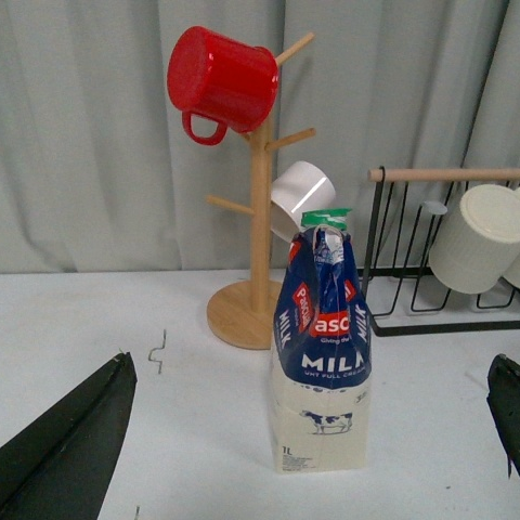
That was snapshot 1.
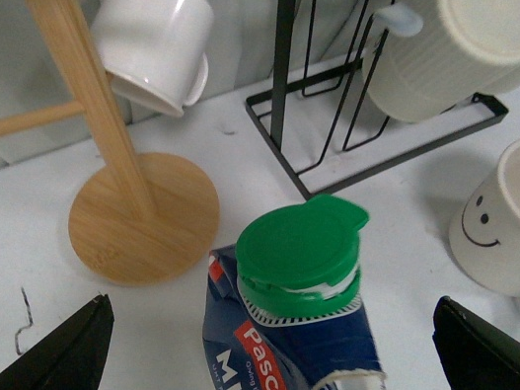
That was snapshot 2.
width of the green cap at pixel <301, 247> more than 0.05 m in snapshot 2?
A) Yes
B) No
B) No
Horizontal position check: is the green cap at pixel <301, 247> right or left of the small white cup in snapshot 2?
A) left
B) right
A) left
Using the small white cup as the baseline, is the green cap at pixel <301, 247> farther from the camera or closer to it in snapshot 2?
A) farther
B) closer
B) closer
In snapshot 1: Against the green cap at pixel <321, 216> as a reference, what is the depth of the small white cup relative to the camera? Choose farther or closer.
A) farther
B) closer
A) farther
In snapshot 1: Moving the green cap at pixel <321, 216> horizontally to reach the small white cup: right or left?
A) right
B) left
A) right
